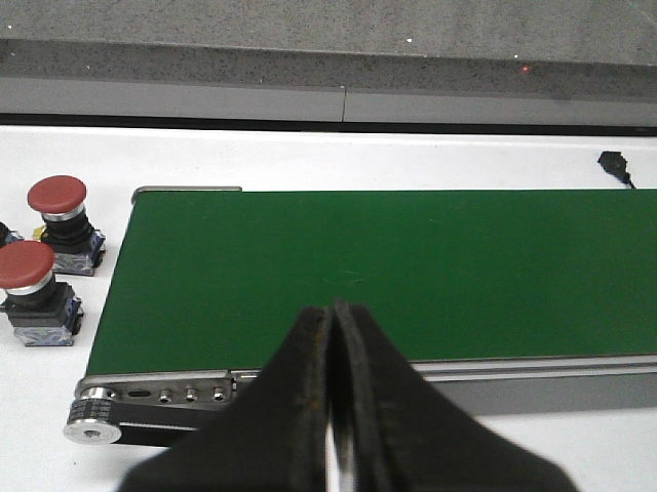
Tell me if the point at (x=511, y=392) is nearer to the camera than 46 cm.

Yep.

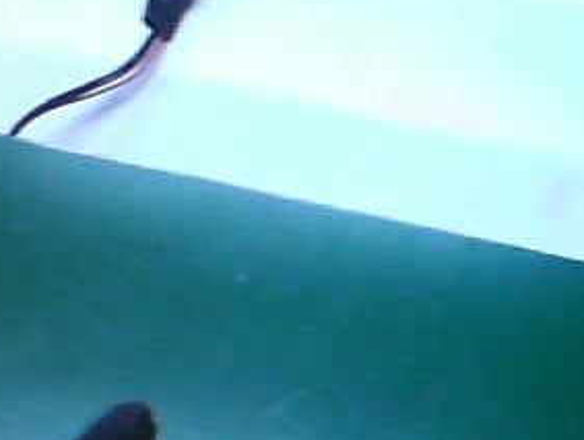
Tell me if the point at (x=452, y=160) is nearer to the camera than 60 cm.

Yep.

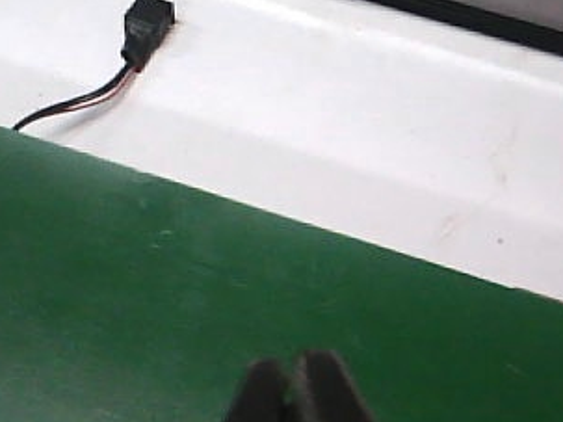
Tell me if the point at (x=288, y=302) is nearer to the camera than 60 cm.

Yep.

